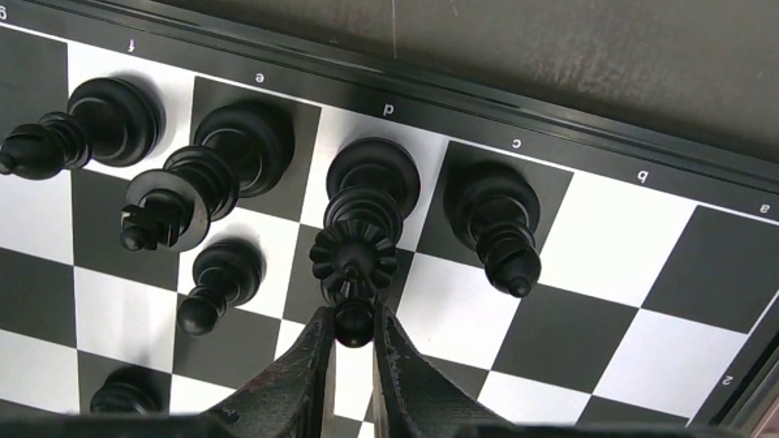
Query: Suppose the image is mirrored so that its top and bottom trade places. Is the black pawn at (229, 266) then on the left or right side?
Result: left
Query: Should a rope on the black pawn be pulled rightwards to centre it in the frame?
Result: yes
